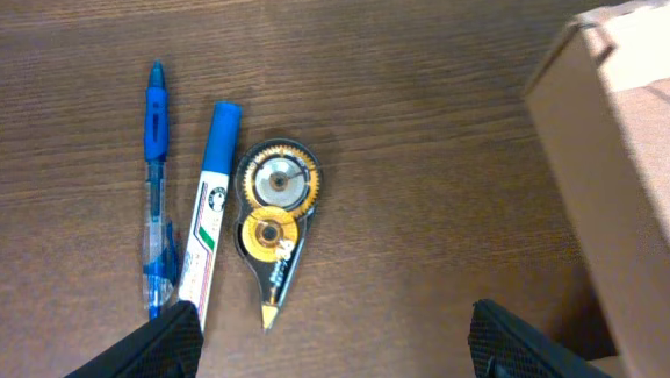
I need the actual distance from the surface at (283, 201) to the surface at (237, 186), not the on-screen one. 2.6 cm
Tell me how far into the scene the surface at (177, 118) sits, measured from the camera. 21.6 cm
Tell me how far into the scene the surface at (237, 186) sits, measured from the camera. 20.2 cm
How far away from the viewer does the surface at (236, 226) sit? 19.8 cm
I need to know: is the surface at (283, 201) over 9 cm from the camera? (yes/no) yes
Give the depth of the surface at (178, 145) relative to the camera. 21.5 cm
